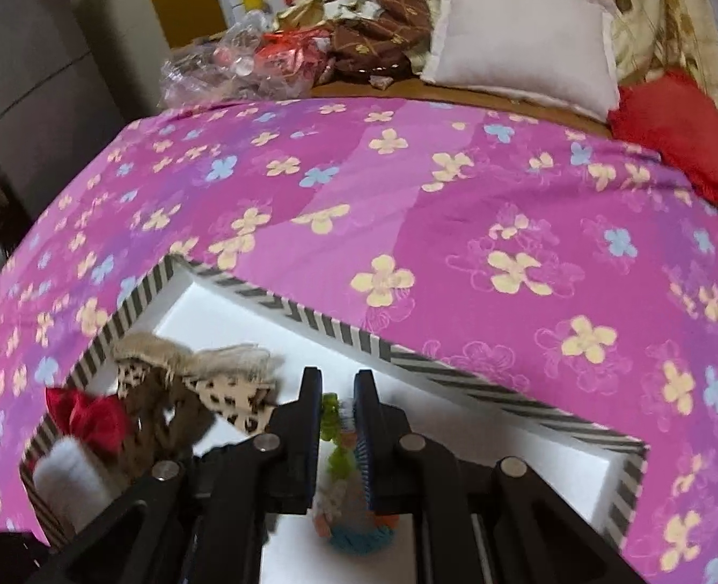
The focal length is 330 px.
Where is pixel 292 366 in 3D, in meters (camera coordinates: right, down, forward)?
(-0.039, 0.044, 0.189)

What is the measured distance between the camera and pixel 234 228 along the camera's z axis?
28.6cm

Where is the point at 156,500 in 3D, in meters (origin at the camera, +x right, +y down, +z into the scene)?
(-0.043, 0.046, 0.051)

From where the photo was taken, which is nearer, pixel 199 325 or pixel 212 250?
pixel 199 325

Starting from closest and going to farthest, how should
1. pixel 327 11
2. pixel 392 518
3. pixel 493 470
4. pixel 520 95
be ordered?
pixel 493 470 → pixel 392 518 → pixel 520 95 → pixel 327 11

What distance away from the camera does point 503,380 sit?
0.17 metres

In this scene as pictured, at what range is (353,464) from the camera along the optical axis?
0.15m

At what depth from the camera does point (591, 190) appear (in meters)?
0.24

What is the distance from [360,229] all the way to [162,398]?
181 millimetres

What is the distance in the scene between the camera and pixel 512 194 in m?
0.25

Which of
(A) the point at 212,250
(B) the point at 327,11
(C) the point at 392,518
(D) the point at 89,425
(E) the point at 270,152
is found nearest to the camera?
(C) the point at 392,518

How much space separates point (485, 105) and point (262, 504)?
611mm

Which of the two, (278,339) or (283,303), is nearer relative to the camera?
(283,303)

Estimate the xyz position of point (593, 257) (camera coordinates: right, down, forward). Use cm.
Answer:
(18.8, -2.8, 21.2)

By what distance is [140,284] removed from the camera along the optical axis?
0.666 ft

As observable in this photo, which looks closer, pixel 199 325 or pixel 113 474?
pixel 113 474

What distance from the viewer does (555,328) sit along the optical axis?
0.18m

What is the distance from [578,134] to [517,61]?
0.26m

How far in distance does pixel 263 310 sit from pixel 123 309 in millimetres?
111

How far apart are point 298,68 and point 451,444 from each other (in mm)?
706

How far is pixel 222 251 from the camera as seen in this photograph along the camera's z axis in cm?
25.1

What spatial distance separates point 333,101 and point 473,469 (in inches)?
20.37

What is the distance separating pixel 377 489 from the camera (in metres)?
0.07
